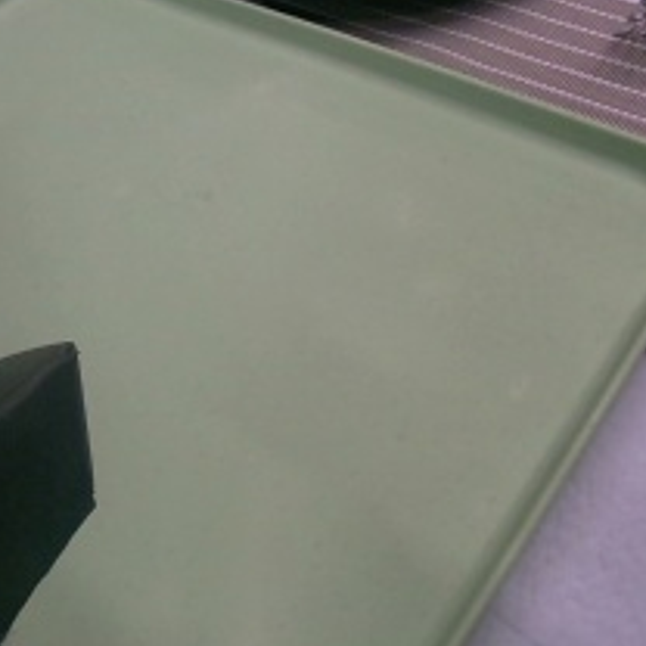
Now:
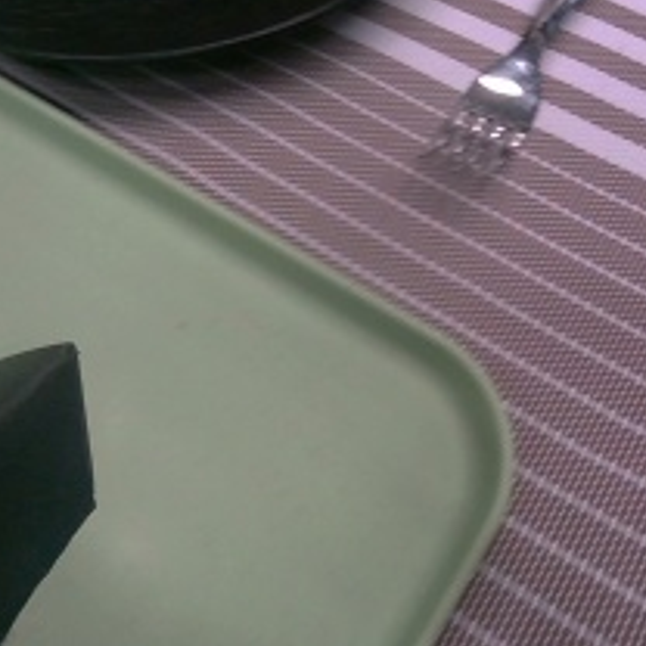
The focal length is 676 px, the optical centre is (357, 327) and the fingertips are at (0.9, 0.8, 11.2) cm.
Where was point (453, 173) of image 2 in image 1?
[635, 55]
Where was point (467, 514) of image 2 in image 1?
out of view
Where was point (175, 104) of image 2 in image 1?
[412, 31]
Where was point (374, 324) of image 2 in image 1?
[590, 144]
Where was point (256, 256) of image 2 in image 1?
[493, 111]
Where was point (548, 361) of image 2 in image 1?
out of view
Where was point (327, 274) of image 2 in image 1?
[551, 114]
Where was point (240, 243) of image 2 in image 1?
[481, 104]
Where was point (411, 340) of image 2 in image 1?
[622, 148]
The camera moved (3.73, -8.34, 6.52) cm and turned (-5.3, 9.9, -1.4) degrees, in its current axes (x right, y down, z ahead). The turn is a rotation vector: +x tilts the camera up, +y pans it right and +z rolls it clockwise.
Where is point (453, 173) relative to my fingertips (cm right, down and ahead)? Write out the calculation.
Same point in image 1: (635, 55)
Lens distortion: small
Without the rotation = (635, 55) rotated by (5.3, -9.9, 1.4) degrees = (522, 2)
Shift in y = 2 - 173 = -171 px
Pixels from centre = 2 - 327 = -325 px
Depth = (focal length · move down - pixels from centre · move ahead) / shift = (676 · (-8.34) - (-325) · 6.52) / (-171) = (-5637.84 - (-2119)) / (-171) = -3518.84 / (-171) = 20.6 cm
Right of the camera = (x - centre x) · depth / focal length = (453 - 357) · 20.6 / 676 = 2.9 cm
Down from the camera = (y - centre y) · depth / focal length = (173 - 327) · 20.6 / 676 = -4.7 cm
From the fingertips = (right, down, depth) - fingertips = (2.9, -4.7, 20.6) - (0.9, 0.8, 11.2) = (2.0, -5.5, 9.4) cm
Between the fingers? no
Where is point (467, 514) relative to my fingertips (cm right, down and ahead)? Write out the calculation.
Same point in image 1: out of view, so can't triangulate
Depth by eye ≈ 15.4 cm
Right of the camera = (x - centre x) · depth / focal length = (467 - 357) · 15.4 / 676 = 2.5 cm
Down from the camera = (y - centre y) · depth / focal length = (514 - 327) · 15.4 / 676 = 4.3 cm
From the fingertips = (right, down, depth) - fingertips = (2.5, 4.3, 15.4) - (0.9, 0.8, 11.2) = (1.6, 3.5, 4.2) cm
Between the fingers? no
